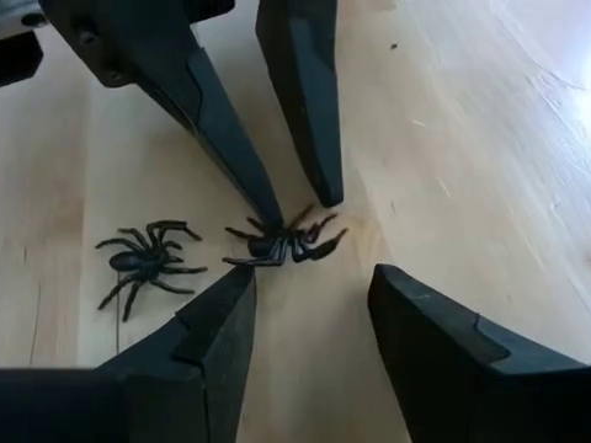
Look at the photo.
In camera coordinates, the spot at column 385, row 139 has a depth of 0.135 metres.
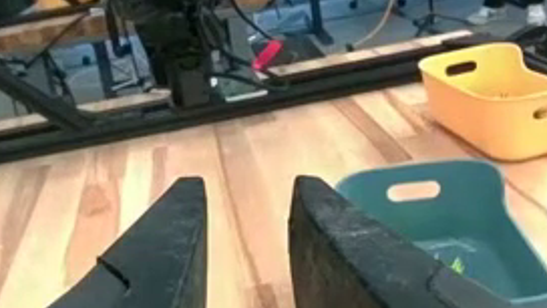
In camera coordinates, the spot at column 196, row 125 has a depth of 0.756 metres.
